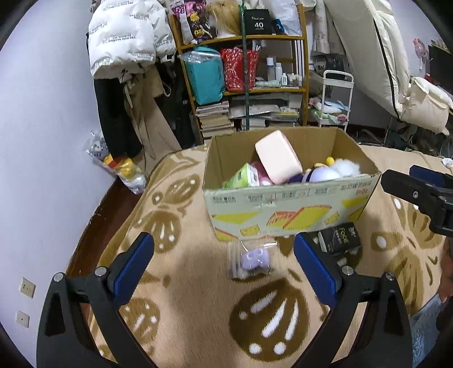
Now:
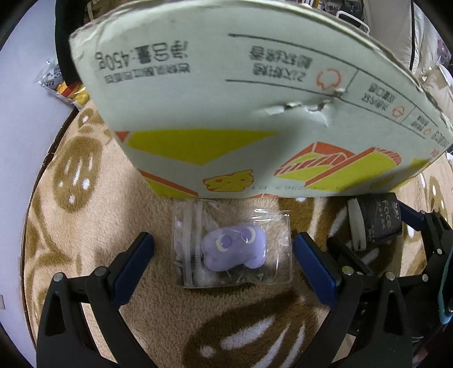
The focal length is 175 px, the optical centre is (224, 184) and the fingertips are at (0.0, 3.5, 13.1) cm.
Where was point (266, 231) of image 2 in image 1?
[268, 250]
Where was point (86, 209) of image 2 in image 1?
[172, 250]
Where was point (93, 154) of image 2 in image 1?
[172, 221]
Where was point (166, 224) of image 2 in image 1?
[223, 253]
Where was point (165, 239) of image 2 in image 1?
[223, 259]
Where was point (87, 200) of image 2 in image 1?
[173, 246]
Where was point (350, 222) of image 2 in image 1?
[320, 243]
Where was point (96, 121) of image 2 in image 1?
[170, 202]
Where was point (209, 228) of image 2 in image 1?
[243, 252]
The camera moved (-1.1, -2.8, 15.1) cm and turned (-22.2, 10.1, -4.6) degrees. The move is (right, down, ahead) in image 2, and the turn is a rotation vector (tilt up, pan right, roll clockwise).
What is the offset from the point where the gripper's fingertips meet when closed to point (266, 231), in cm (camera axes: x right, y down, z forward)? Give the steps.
In image 1: (268, 250)
Lens distortion: too large to triangulate
Depth by eye ~ 11.3 cm
Right of the camera ~ 2.8 cm
Down from the camera ~ 3.2 cm
Offset = (right, down, depth) - fingertips = (2.8, 3.2, 11.3) - (0.0, 3.5, 13.1) = (2.8, -0.3, -1.8) cm
Between the fingers? maybe
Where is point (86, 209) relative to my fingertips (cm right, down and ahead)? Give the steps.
In image 1: (172, 250)
Lens distortion: too large to triangulate
Depth by eye ~ 12.5 cm
Right of the camera ~ -12.9 cm
Down from the camera ~ 2.3 cm
Offset = (right, down, depth) - fingertips = (-12.9, 2.3, 12.5) - (0.0, 3.5, 13.1) = (-12.9, -1.2, -0.6) cm
Between the fingers? no
